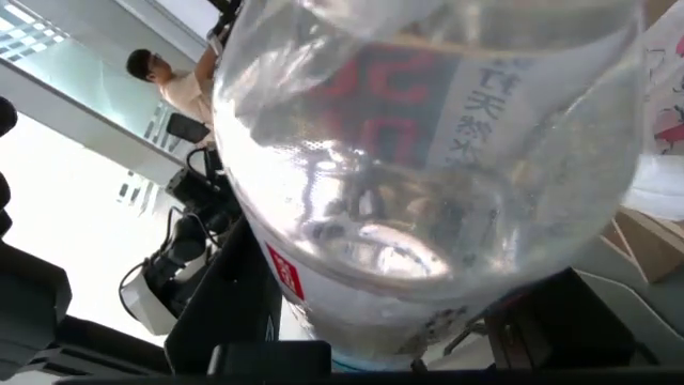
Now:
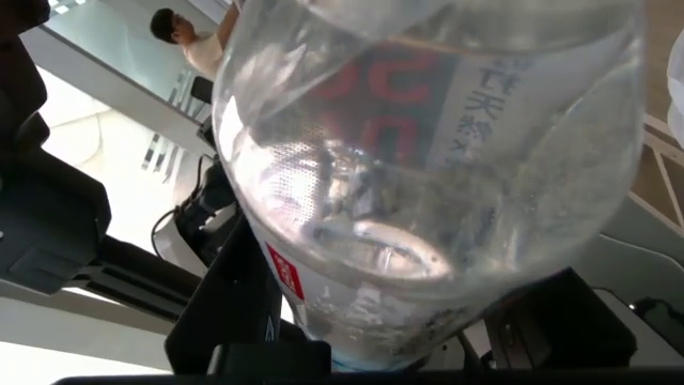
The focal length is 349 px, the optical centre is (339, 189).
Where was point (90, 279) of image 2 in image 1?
[47, 361]
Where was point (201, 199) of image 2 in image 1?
[170, 252]
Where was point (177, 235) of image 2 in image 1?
[146, 289]
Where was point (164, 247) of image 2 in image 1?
[132, 301]
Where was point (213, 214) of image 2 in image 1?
[182, 266]
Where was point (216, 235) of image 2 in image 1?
[187, 285]
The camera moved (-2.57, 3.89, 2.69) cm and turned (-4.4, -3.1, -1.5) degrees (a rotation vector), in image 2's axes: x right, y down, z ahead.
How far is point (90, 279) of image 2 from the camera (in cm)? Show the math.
In image 1: (47, 361)
Lens distortion: small
With the camera's turn undone = (47, 361) rotated by (4.4, 3.1, 1.5) degrees = (83, 316)
Parallax in y = 316 - 279 = 37 px
Pixels from centre = 316 - 189 = 127 px
Depth = (focal length × move down - pixels from centre × move ahead) / parallax = (349 × 3.89 - 127 × 2.69) / 37 = (1357.61 - 341.63) / 37 = 1015.98 / 37 = 27.5 cm
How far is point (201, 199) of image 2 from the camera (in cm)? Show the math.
In image 1: (170, 252)
Lens distortion: small
With the camera's turn undone = (170, 252) rotated by (4.4, 3.1, 1.5) degrees = (193, 219)
Parallax in y = 219 - 199 = 20 px
Pixels from centre = 219 - 189 = 30 px
Depth = (focal length × move down - pixels from centre × move ahead) / parallax = (349 × 3.89 - 30 × 2.69) / 20 = (1357.61 - 80.7) / 20 = 1276.91 / 20 = 63.8 cm
